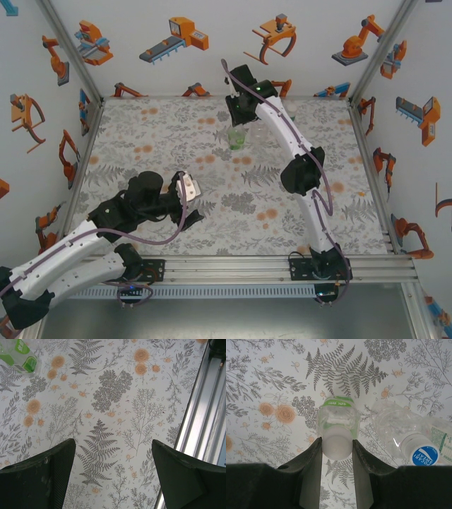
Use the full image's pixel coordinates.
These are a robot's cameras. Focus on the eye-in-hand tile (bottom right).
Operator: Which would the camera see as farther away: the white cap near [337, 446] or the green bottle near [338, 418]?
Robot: The green bottle.
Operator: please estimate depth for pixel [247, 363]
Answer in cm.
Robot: 27.0 cm.
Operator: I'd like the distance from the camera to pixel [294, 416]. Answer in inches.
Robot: 11.7 in.
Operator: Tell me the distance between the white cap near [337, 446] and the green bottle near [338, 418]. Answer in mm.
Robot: 42 mm.
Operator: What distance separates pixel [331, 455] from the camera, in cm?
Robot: 14.0 cm.
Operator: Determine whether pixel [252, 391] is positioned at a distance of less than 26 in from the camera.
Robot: Yep.
